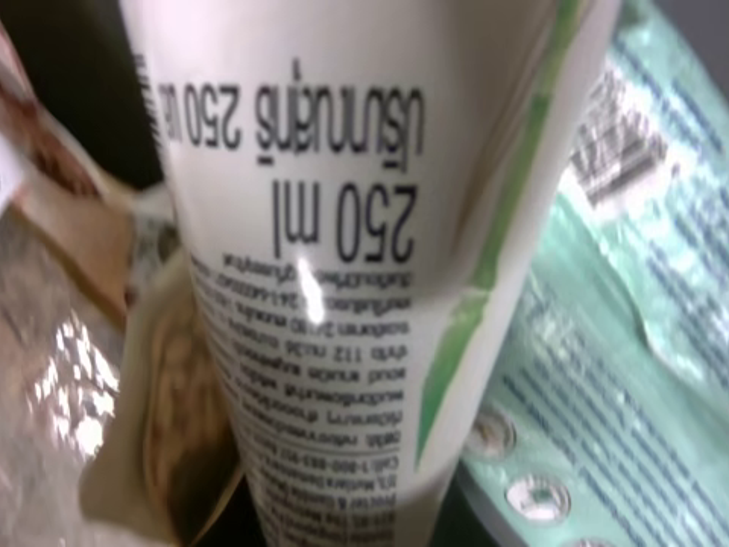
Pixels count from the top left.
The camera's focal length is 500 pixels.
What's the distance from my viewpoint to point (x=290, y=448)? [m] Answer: Close to 0.061 m.
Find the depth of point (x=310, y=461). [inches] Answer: Depth: 2.4 in.
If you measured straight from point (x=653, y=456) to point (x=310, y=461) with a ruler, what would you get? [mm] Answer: Roughly 68 mm.
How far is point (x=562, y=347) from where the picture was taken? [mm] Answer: Looks like 89 mm.
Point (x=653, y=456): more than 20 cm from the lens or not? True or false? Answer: false
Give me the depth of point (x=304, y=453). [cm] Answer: Roughly 6.0 cm from the viewpoint.
